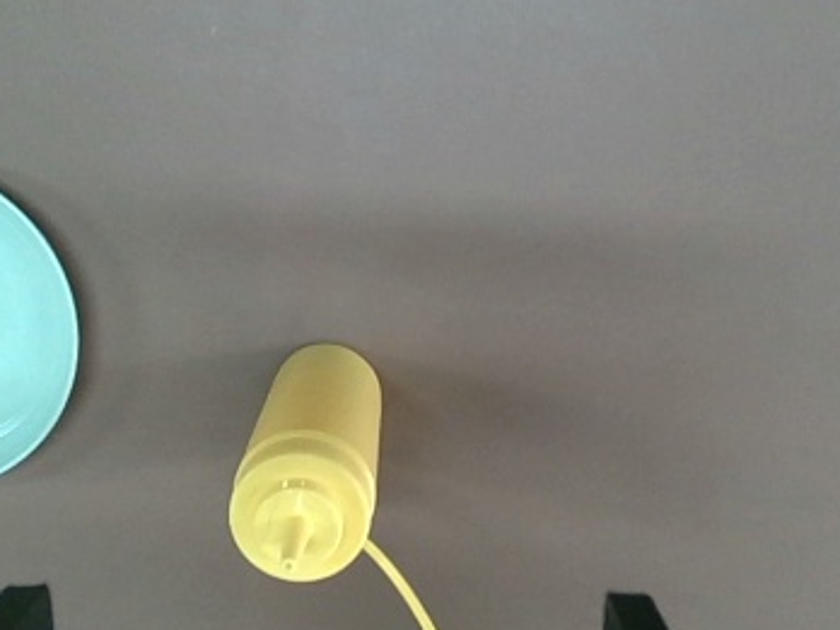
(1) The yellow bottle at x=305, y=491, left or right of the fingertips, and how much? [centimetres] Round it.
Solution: Around 3 cm to the left.
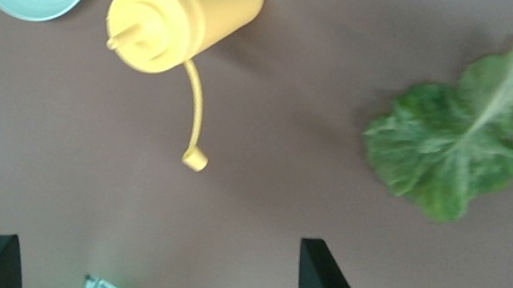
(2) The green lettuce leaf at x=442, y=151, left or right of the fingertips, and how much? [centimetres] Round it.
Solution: Around 22 cm to the right.
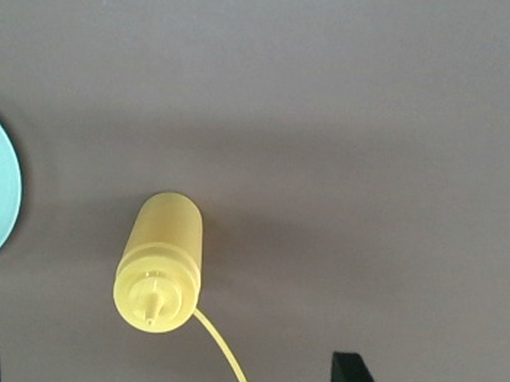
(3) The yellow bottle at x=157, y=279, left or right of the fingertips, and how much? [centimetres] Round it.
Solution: Around 2 cm to the left.
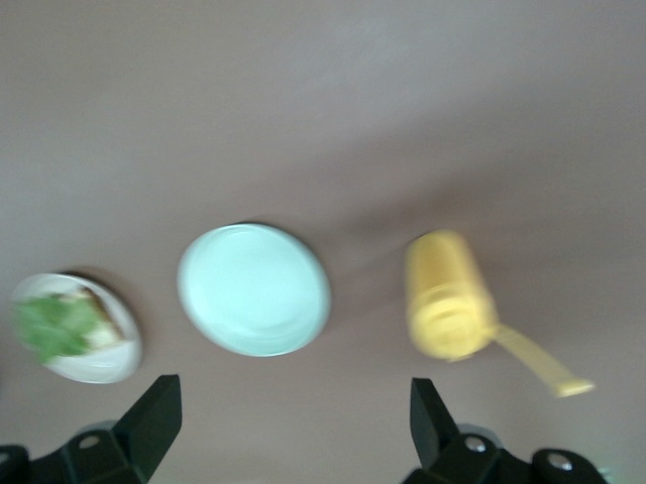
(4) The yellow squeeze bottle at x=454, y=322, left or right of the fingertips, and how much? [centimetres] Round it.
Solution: Around 12 cm to the right.
